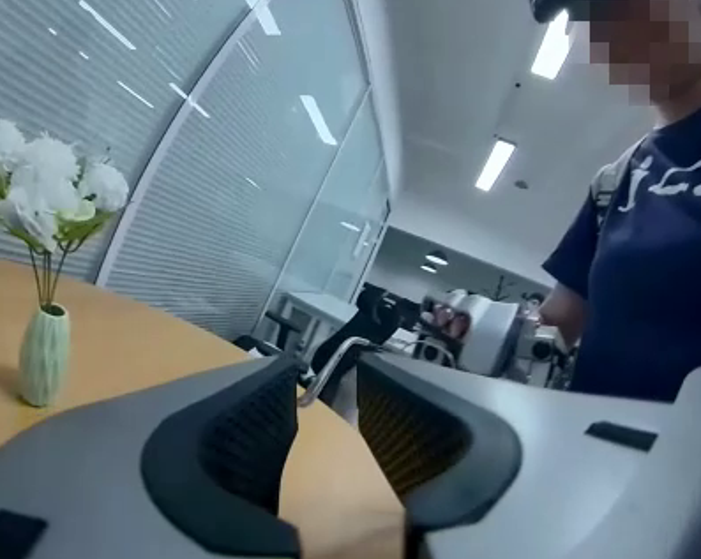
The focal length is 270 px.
What is the distance between the camera and the spot at [442, 150]? Use m.
=> 3.671 metres
How far off is the spot at [334, 164] from whoever took this picture? Use m.
=> 1.691 metres
As seen in the photo, which lies farther from the camera: the spot at [239, 203] or the spot at [345, 85]?
=> the spot at [345, 85]
Give me the depth of the spot at [120, 168]. Use m.
=> 0.519 metres
Please compute the straight-line distance between the spot at [117, 258] and the spot at [281, 59]. Use m.
=> 0.950 metres
Which is more close to camera, the spot at [281, 59] or the spot at [117, 258]?
=> the spot at [117, 258]
